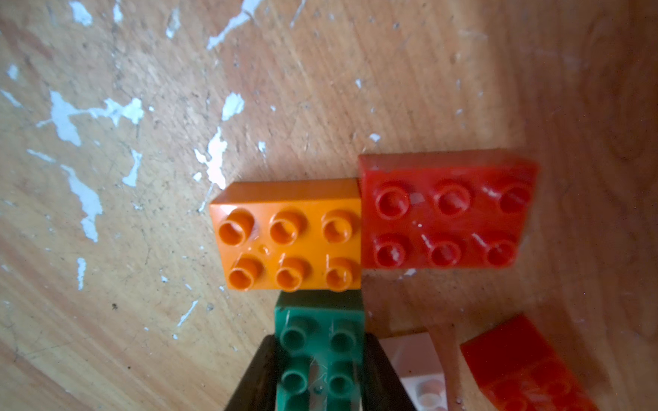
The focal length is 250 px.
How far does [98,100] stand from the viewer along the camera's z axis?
85 mm

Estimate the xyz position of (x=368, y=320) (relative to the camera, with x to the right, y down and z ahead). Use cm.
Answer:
(1.8, 5.0, 11.8)

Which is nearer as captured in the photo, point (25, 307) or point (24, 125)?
point (24, 125)

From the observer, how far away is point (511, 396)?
0.102 metres

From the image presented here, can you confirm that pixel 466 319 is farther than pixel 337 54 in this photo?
Yes

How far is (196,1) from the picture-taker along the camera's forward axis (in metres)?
0.075

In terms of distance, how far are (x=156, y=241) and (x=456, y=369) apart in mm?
152

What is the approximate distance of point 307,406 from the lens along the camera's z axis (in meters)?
0.065

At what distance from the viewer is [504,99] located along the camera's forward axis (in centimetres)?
8.2

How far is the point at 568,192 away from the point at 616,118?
24 millimetres

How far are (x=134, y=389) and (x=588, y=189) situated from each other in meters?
0.237

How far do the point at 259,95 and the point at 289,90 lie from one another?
10 millimetres

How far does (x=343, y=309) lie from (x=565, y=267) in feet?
0.305

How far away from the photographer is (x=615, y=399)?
13.2 centimetres

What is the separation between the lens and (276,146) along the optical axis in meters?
0.090

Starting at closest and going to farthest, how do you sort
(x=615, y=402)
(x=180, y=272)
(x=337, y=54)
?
(x=337, y=54) < (x=180, y=272) < (x=615, y=402)

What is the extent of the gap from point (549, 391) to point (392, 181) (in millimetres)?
101

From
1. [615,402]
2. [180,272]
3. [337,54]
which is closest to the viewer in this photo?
[337,54]

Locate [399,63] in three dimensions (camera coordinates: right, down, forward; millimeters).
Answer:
(22, -41, 79)

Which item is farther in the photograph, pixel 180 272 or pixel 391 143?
pixel 180 272

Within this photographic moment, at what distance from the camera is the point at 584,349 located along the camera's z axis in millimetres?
120

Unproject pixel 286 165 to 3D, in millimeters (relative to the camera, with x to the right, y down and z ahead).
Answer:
(-16, -14, 92)

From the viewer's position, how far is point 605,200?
0.094 m
